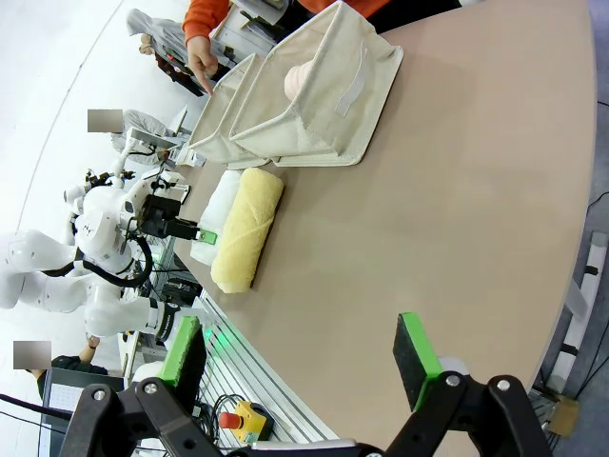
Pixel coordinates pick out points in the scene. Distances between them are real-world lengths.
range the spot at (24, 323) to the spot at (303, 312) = 396.2 centimetres
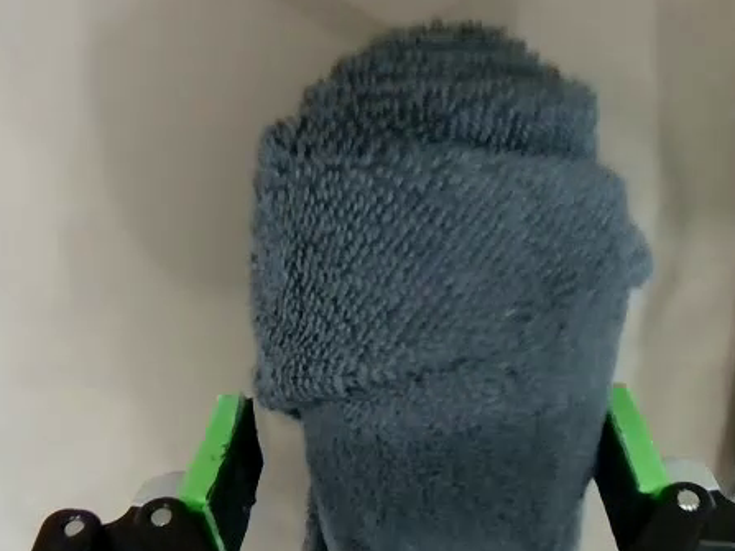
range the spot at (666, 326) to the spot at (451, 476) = 12.4 centimetres
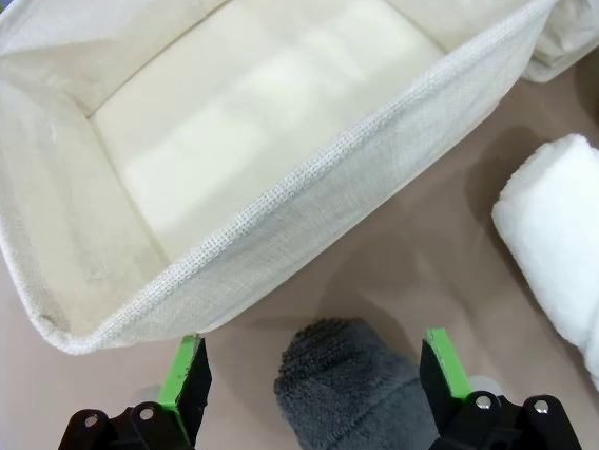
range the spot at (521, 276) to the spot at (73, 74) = 34.8 centimetres
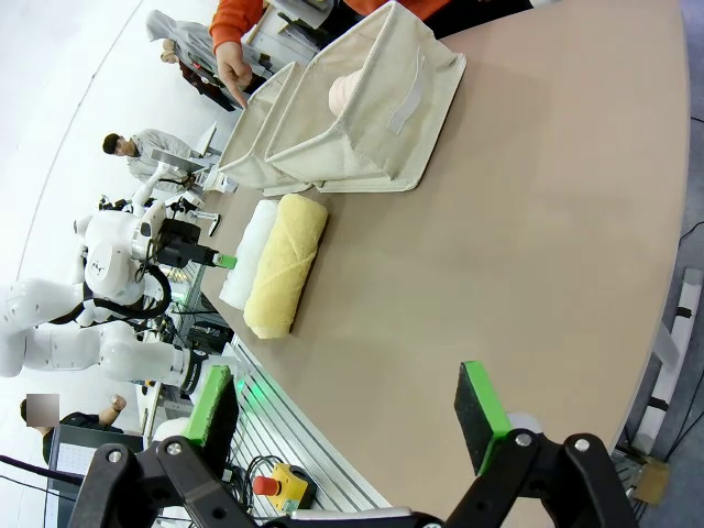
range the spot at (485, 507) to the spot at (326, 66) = 69.7 centimetres
